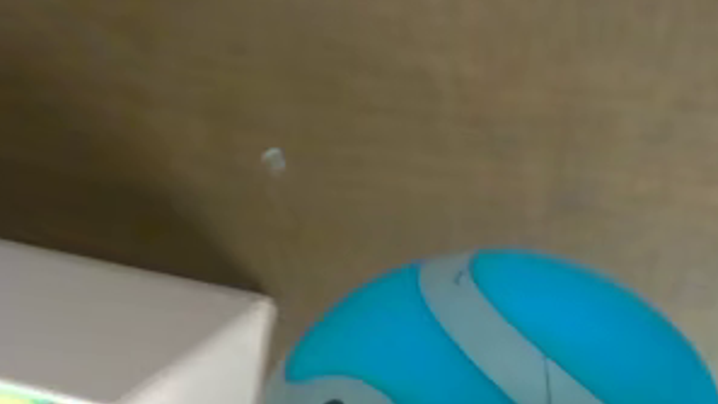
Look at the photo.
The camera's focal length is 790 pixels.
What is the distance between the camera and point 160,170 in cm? 26.7 cm
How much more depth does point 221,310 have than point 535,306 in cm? 16.8 cm
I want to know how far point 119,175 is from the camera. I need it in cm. 27.0 cm
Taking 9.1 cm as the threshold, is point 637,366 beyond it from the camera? No
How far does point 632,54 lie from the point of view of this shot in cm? 23.3 cm
